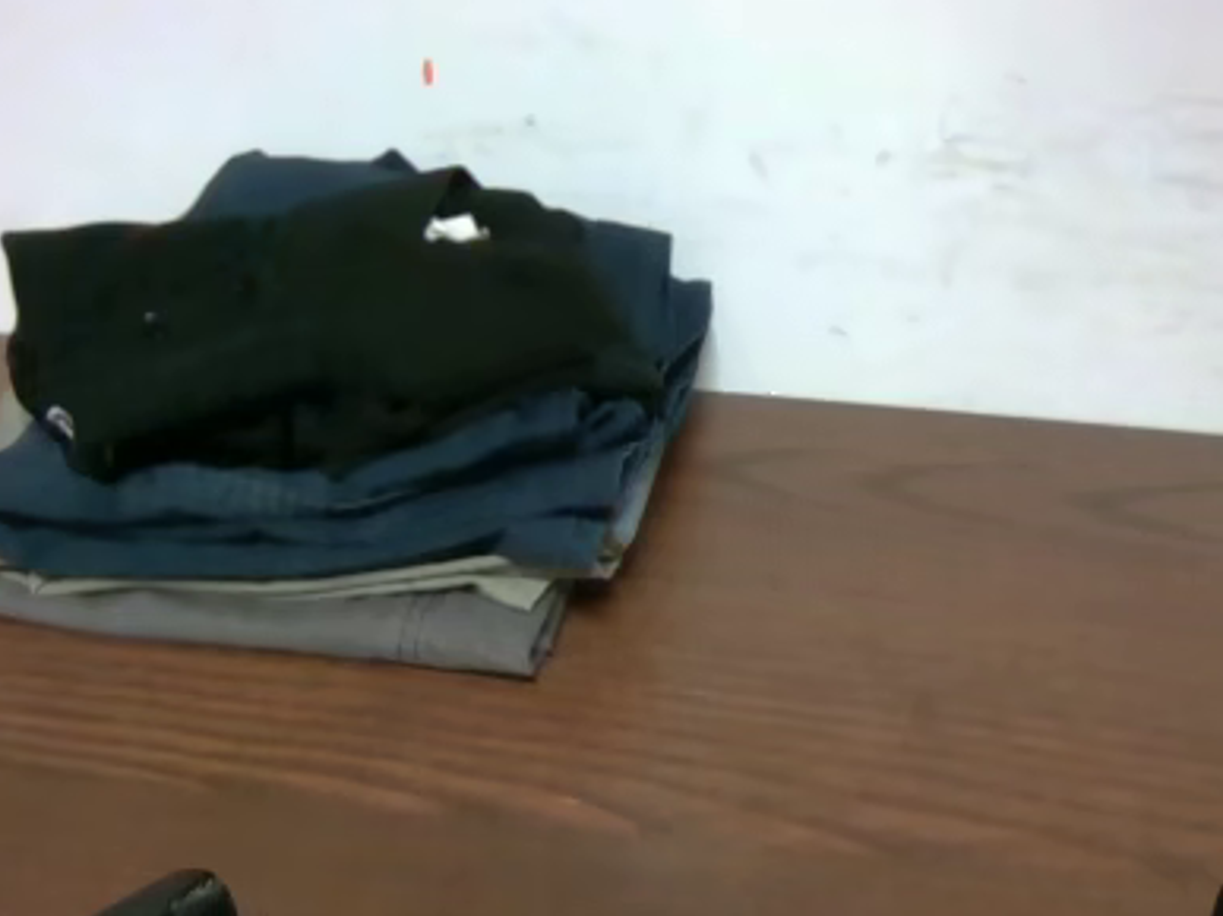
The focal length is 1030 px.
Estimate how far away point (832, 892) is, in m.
0.303
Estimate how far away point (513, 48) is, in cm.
51.1
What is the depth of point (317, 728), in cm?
34.7
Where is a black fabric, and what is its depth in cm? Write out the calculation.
Pixel: (285, 339)
Edges: (10, 376), (601, 288)
Size in pixels = sqrt((601 - 10)^2 + (376 - 288)^2) = 598 px
Actual size: about 21.9 cm
Depth = focal length * actual size / size in pixels = 1030 * 21.9 / 598 = 37.7 cm
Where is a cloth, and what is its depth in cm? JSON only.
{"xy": [447, 630], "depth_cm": 36.5}
